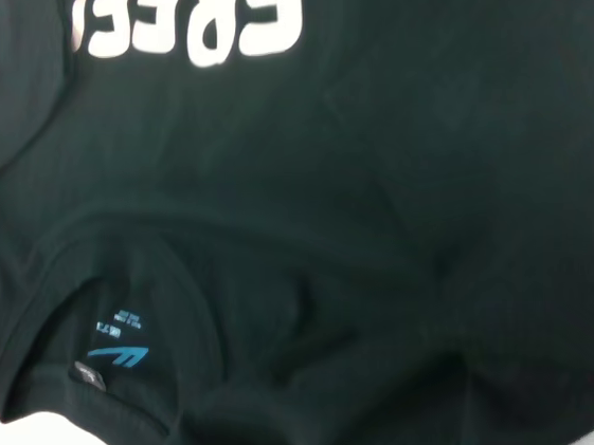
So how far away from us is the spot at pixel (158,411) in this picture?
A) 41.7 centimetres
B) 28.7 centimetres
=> B)
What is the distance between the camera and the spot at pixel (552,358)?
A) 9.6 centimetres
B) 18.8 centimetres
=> B)
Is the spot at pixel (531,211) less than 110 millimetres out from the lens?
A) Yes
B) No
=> B)
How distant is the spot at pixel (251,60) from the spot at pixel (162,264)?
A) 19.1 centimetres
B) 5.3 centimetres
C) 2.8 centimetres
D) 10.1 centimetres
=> D)
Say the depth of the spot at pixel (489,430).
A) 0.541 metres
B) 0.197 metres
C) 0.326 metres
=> B)
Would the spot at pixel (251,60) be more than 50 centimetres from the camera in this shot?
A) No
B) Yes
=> A)
